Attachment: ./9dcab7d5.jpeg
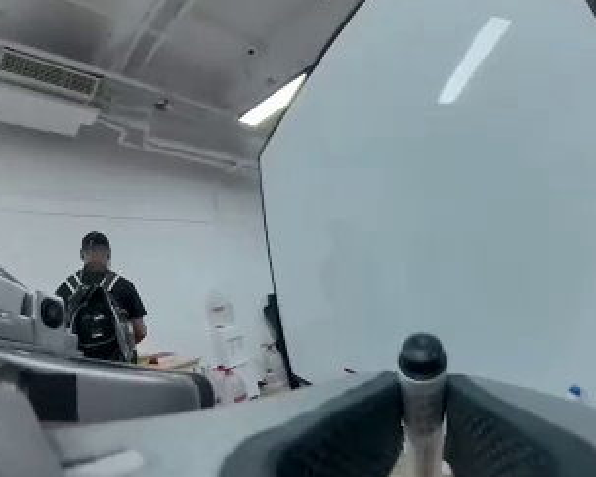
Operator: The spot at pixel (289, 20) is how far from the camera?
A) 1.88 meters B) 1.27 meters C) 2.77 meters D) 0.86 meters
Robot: C
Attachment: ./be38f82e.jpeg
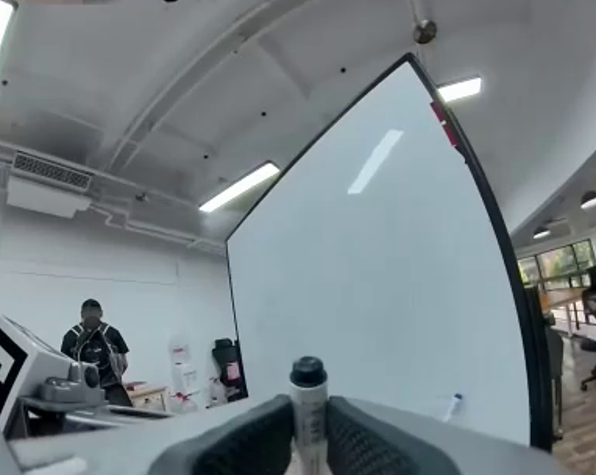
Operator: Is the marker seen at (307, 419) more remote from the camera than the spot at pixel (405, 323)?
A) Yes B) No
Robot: B
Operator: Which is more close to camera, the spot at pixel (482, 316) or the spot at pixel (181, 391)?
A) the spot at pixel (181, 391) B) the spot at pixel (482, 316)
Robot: B
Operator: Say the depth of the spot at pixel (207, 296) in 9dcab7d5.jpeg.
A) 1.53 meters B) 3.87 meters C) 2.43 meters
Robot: B
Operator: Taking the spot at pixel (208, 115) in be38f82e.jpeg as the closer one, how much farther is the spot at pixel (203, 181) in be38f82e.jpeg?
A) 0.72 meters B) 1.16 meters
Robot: B
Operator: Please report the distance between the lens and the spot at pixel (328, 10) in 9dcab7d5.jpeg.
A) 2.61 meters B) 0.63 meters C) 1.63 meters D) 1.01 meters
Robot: A
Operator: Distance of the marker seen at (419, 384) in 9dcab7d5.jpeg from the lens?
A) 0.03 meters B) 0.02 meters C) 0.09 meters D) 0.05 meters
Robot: C
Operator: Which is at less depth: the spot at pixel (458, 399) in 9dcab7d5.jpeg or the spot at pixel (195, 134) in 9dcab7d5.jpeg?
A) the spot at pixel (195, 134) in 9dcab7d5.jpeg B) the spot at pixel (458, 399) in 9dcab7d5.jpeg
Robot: B
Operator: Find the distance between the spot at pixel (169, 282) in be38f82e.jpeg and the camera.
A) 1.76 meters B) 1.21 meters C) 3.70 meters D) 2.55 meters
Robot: C
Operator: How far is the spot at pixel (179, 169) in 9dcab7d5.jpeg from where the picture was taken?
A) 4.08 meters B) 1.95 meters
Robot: A
